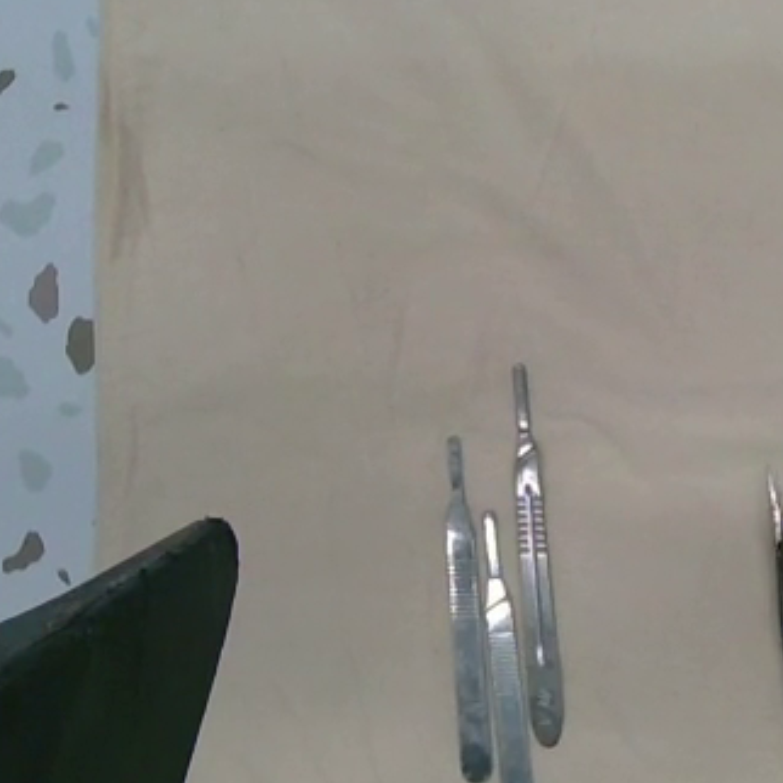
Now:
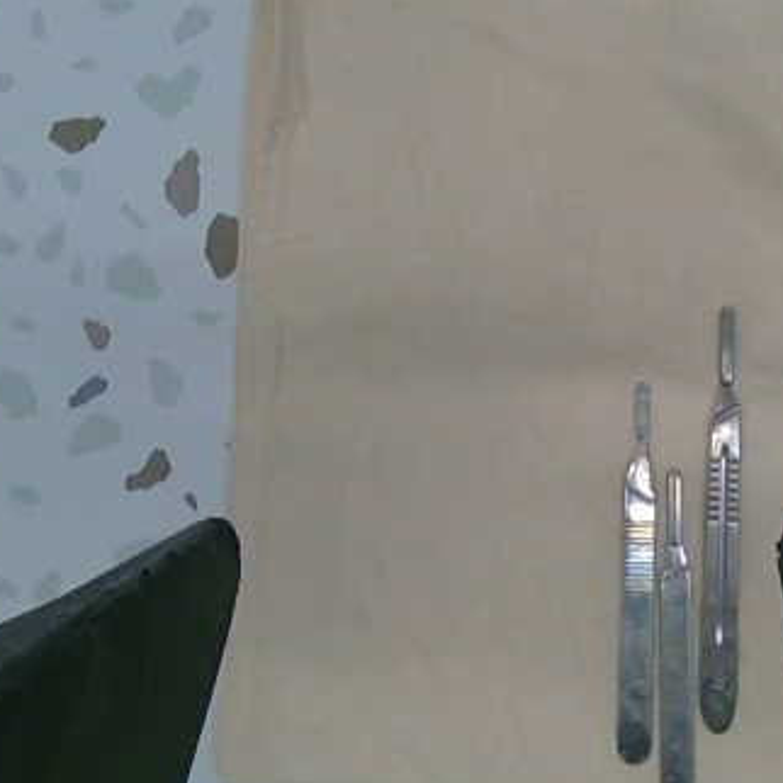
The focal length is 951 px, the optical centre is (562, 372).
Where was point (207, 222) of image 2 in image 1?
[67, 325]
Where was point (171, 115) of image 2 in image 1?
[30, 235]
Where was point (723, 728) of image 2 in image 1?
[553, 742]
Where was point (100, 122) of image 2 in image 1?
out of view
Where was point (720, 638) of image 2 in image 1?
[542, 659]
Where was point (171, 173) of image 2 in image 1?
[33, 285]
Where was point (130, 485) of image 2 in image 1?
[6, 567]
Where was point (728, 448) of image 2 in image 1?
[530, 487]
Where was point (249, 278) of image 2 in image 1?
[105, 371]
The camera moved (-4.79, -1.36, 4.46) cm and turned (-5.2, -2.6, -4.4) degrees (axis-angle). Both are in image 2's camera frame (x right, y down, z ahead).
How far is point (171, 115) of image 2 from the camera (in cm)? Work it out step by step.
Same point in image 1: (30, 235)
Lens distortion: small
With the camera's turn undone = (30, 235) rotated by (5.2, 2.6, 4.4) degrees = (91, 111)
Shift in x = 91 - 171 = -80 px
Pixels from centre = 91 - 562 = -471 px
Depth = (focal length * move right - pixels from centre * move ahead) / shift = (951 * (-4.79) - (-471) * 4.46) / (-80) = (-4555.29 - (-2100.66)) / (-80) = -2454.63 / (-80) = 30.7 cm
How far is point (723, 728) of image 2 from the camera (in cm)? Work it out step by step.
Same point in image 1: (553, 742)
Lens distortion: small
With the camera's turn undone = (553, 742) rotated by (5.2, 2.6, 4.4) degrees = (572, 646)
Shift in x = 572 - 723 = -151 px
Pixels from centre = 572 - 562 = 10 px
Depth = (focal length * move right - pixels from centre * move ahead) / shift = (951 * (-4.79) - 10 * 4.46) / (-151) = (-4555.29 - 44.6) / (-151) = -4599.89 / (-151) = 30.5 cm
